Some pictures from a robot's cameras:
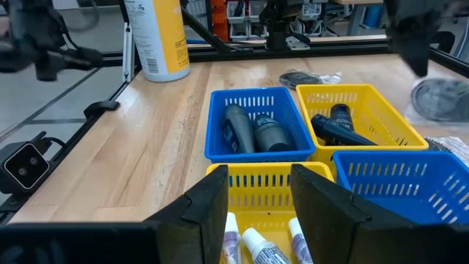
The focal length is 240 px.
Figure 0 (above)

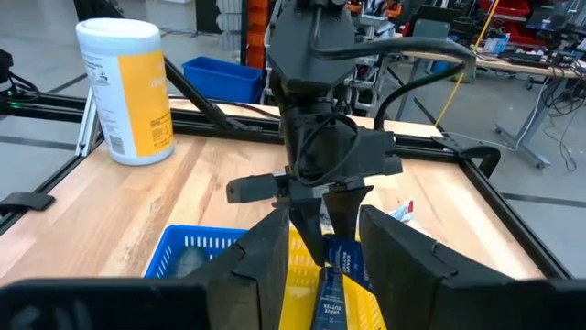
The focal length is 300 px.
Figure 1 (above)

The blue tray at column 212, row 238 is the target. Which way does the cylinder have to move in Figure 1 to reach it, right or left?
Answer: right
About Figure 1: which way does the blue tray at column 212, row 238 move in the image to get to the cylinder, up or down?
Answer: up
